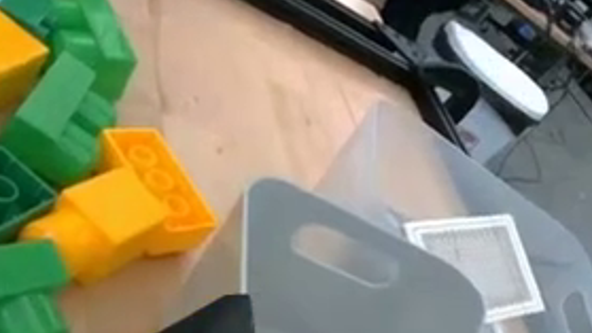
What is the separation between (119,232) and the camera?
290mm

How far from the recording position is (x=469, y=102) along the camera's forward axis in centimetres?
76.5

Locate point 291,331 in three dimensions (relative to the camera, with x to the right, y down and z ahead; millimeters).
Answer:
(-1, 82, 341)

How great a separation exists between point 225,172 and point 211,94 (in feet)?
0.250

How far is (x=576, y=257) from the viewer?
17.82 inches

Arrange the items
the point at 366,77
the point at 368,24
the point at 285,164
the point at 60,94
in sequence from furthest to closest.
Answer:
1. the point at 368,24
2. the point at 366,77
3. the point at 285,164
4. the point at 60,94

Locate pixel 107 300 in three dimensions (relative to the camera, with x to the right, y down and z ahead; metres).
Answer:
(-0.078, 0.057, 0.302)

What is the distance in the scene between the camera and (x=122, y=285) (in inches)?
12.31

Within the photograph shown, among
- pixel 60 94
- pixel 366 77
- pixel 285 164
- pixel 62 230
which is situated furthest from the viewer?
pixel 366 77

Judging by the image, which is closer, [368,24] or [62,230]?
[62,230]

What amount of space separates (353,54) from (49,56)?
36.8cm

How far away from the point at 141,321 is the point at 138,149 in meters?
0.086

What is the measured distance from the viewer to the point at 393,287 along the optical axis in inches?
12.85

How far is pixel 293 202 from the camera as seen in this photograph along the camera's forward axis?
295mm

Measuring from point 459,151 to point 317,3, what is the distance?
303 millimetres

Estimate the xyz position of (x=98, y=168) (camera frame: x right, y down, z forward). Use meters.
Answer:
(-0.089, 0.002, 0.334)

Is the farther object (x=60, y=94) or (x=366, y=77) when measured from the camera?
(x=366, y=77)

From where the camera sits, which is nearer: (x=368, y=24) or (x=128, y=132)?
(x=128, y=132)

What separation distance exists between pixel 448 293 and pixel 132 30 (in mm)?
273

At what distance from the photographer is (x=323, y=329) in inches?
13.40

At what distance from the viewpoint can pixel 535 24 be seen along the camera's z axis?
248.6 cm

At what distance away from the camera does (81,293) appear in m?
0.297

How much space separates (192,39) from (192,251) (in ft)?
0.684
